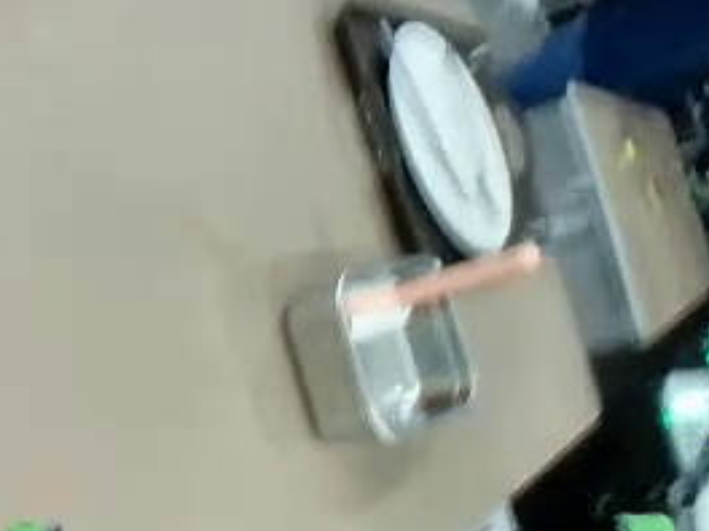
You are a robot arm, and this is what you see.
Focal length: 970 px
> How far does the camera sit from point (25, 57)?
54.3 cm
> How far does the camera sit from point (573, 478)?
230.4 cm
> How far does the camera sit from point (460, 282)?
73.9 cm
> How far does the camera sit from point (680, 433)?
210.8 cm
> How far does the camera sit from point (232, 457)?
60.2 cm
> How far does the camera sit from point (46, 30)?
56.4 cm
